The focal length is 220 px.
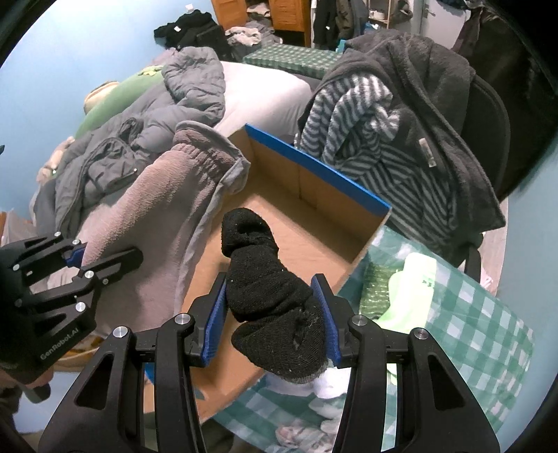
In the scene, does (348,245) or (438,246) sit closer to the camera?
(348,245)

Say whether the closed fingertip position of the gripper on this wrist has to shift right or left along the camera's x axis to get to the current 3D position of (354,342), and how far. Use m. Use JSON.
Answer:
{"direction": "right", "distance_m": 0.030}

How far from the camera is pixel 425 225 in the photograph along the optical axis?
42.5cm

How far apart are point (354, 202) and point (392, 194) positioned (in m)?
0.298

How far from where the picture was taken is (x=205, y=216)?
0.175 meters

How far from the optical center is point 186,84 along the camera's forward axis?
2.609ft

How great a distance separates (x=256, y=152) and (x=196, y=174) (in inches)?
6.95

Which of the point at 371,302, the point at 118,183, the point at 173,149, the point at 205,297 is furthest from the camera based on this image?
the point at 118,183

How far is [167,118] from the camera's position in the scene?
73.3cm

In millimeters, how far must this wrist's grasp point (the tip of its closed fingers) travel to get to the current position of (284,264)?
172

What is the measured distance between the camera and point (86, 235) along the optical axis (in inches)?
28.91

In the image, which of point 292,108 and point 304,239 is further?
point 292,108

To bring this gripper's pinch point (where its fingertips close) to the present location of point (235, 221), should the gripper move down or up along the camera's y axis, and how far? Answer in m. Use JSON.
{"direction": "up", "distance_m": 0.039}

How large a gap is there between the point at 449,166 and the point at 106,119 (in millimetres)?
1644

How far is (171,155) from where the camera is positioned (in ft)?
0.510

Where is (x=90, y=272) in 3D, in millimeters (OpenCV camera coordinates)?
(-117, 31, 102)

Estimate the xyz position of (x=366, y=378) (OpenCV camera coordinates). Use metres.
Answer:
(0.029, 0.045, 0.047)

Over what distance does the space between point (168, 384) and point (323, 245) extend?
0.278m

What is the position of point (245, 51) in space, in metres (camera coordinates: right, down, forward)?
(-0.215, -1.512, 1.413)

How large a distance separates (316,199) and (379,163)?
263 mm

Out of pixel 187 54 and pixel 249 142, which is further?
pixel 187 54

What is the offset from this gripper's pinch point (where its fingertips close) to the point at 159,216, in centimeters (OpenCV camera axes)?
(-8.6, -4.3, 2.1)

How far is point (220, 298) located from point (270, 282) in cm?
2.4

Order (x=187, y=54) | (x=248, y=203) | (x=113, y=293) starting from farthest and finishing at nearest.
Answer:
1. (x=187, y=54)
2. (x=248, y=203)
3. (x=113, y=293)

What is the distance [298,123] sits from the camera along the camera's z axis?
17.77 inches

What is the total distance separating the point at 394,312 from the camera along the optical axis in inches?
9.12

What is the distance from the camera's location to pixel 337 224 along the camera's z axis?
29.8 centimetres
